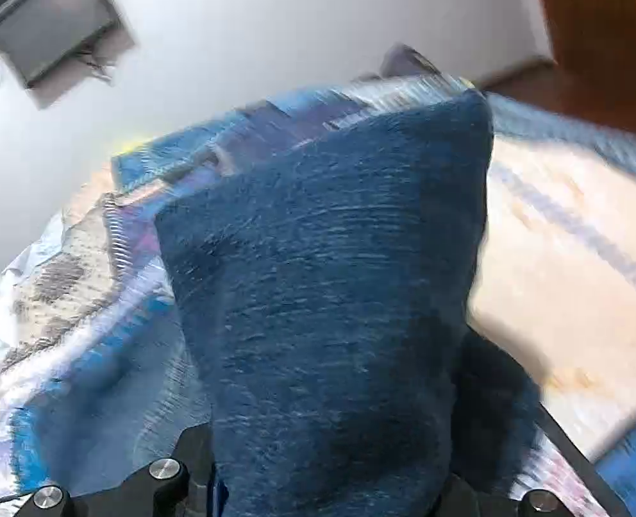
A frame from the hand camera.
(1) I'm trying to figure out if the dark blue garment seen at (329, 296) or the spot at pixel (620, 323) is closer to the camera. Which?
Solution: the dark blue garment seen at (329, 296)
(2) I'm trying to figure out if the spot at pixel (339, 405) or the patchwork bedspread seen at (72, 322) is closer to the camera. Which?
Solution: the spot at pixel (339, 405)
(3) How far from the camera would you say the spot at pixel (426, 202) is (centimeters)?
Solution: approximately 8.2 cm
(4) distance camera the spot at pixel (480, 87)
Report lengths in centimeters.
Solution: approximately 175.4 cm
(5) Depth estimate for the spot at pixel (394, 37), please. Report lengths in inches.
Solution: approximately 58.3 in
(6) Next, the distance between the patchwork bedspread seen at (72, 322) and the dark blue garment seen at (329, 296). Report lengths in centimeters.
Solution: approximately 48.9 cm
